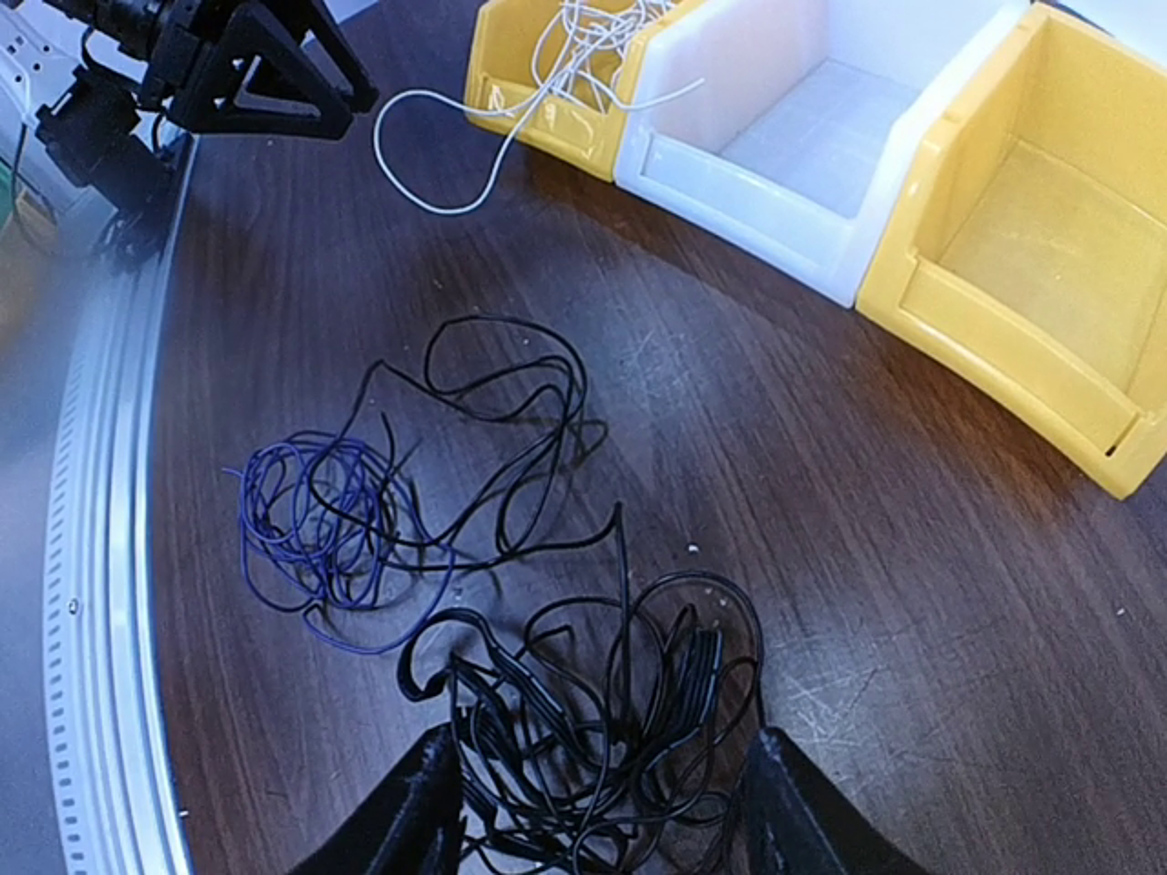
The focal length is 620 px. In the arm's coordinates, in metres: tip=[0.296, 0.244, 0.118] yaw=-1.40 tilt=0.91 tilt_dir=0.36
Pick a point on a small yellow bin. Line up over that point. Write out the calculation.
Small yellow bin: at (1018, 265)
Where the gripper would land: (667, 748)
Gap right in the picture ≈ 0.165 m
Gap up in the picture ≈ 0.169 m
Picture right, in the arm's axes = (cos(yaw), sin(yaw)) = (cos(-1.40), sin(-1.40)) = (0.170, -0.985)
Picture up, in the arm's axes = (-sin(yaw), cos(yaw)) = (0.985, 0.170)
Move = gap right × picture right + gap up × picture up = 0.165 × (0.170, -0.985) + 0.169 × (0.985, 0.170) = (0.195, -0.134) m
Goal = tip + move = (0.296, 0.244) + (0.195, -0.134) = (0.491, 0.110) m
Length of the move = √(0.195² + (-0.134)²) = 0.237 m
Already lined up (within 0.02 m)? 0.237 ≥ 0.02, so no
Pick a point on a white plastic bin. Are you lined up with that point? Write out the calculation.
White plastic bin: at (788, 154)
Where the gripper would land: (667, 748)
Gap right in the picture ≈ 0.075 m
Gap up in the picture ≈ 0.254 m
Picture right, in the arm's axes = (cos(yaw), sin(yaw)) = (cos(-1.40), sin(-1.40)) = (0.170, -0.985)
Picture up, in the arm's axes = (-sin(yaw), cos(yaw)) = (0.985, 0.170)
Move = gap right × picture right + gap up × picture up = 0.075 × (0.170, -0.985) + 0.254 × (0.985, 0.170) = (0.263, -0.031) m
Goal = tip + move = (0.296, 0.244) + (0.263, -0.031) = (0.559, 0.213) m
Length of the move = √(0.263² + (-0.031)²) = 0.265 m
Lined up (within 0.02 m)? 0.265 ≥ 0.02, so no
